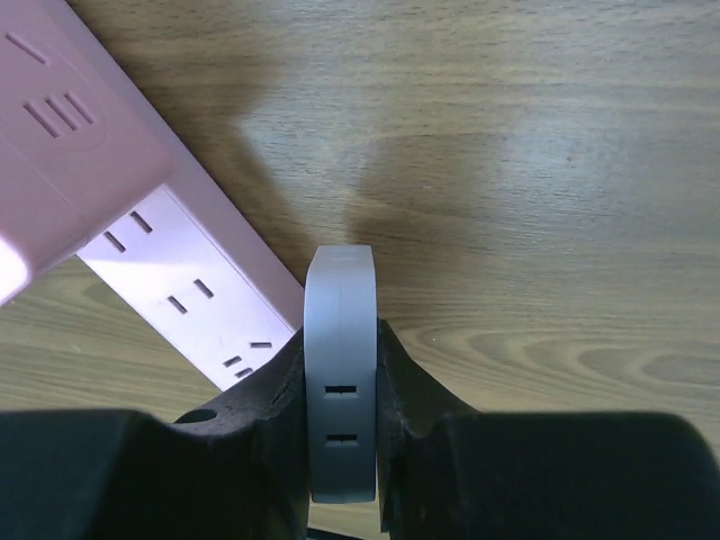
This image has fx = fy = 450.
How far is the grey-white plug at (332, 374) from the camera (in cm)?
10.1
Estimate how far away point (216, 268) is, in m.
0.139
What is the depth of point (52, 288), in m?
0.208
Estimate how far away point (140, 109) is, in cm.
13.3
